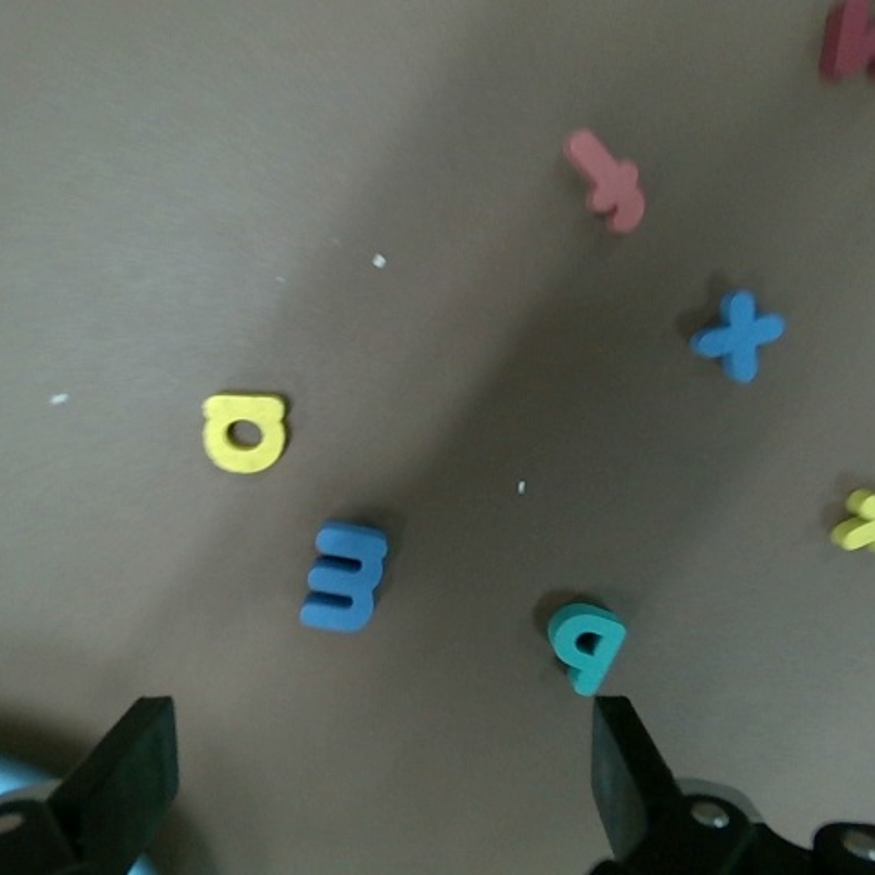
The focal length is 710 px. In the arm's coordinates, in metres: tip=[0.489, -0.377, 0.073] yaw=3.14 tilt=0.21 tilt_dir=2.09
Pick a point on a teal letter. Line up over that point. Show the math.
Teal letter: at (587, 642)
Where the gripper would land: (374, 569)
Offset right in the image ≈ 0.077 m
Offset up in the image ≈ -0.038 m
Image right, in the arm's axes = (cos(yaw), sin(yaw)) = (cos(3.14), sin(3.14)) = (-1.000, 0.002)
Image up, in the arm's axes = (-sin(yaw), cos(yaw)) = (-0.002, -1.000)
Move = offset right * image right + offset up * image up = 0.077 * (-1.000, 0.002) + (-0.038) * (-0.002, -1.000) = (-0.077, 0.038) m
Target = tip + move = (0.489, -0.377) + (-0.077, 0.038) = (0.412, -0.339) m
Distance to move = sqrt((-0.077)^2 + 0.038^2) = 0.086 m
Lined up already (within 0.02 m)? 0.086 >= 0.02, so no
